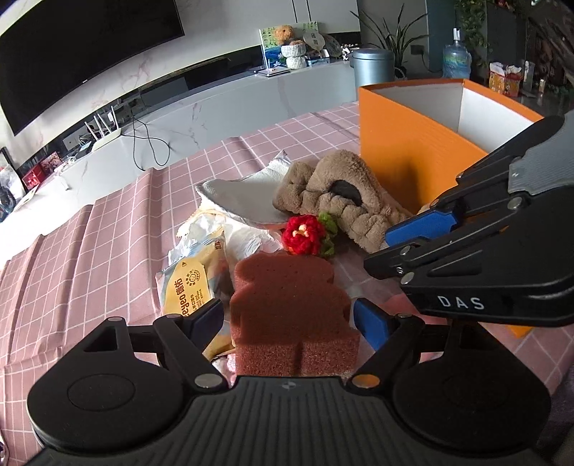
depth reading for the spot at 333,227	220 mm
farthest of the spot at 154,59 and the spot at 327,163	the spot at 154,59
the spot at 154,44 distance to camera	967 mm
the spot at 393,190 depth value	277 mm
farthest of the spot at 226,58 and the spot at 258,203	the spot at 226,58
